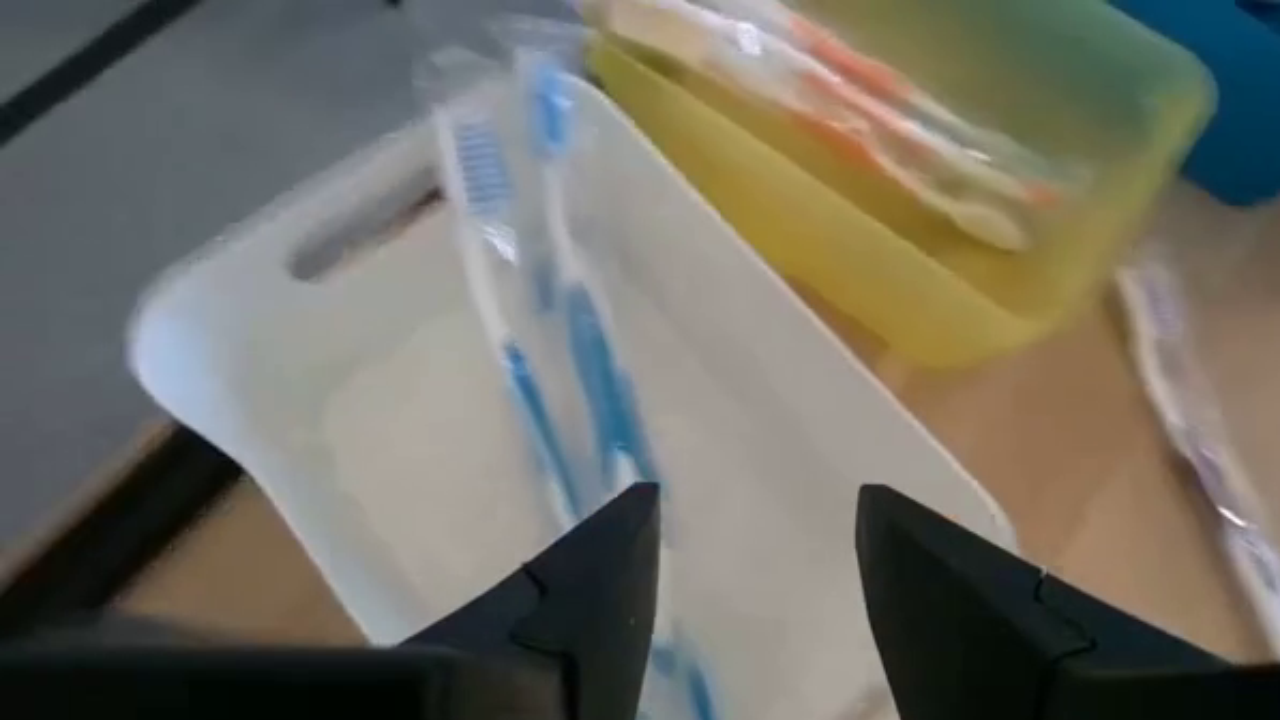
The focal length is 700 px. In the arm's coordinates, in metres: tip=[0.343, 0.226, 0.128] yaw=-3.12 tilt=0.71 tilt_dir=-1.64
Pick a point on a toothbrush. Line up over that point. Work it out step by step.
Toothbrush: at (474, 172)
Where the gripper would land: (697, 587)
Gap right in the picture ≈ -0.066 m
Gap up in the picture ≈ 0.102 m
Picture right, in the arm's axes = (cos(yaw), sin(yaw)) = (cos(-3.12), sin(-3.12)) = (-1.000, -0.022)
Picture up, in the arm's axes = (-sin(yaw), cos(yaw)) = (0.022, -1.000)
Move = gap right × picture right + gap up × picture up = -0.066 × (-1.000, -0.022) + 0.102 × (0.022, -1.000) = (0.068, -0.101) m
Target = tip + move = (0.343, 0.226) + (0.068, -0.101) = (0.411, 0.125) m
Length of the move = √(0.068² + (-0.101)²) = 0.122 m
Lined up before moving (within 0.02 m)? 0.122 ≥ 0.02, so no
